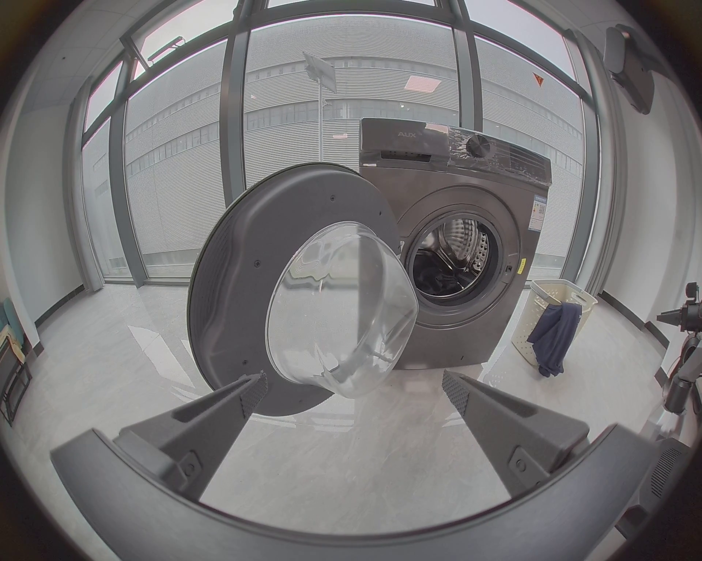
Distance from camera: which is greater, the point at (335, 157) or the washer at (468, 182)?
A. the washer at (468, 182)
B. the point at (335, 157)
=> B.
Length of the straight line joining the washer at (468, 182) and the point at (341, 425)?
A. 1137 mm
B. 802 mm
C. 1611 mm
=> B.
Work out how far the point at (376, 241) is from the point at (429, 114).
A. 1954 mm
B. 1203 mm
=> B.
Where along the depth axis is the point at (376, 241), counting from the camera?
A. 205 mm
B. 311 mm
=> B.
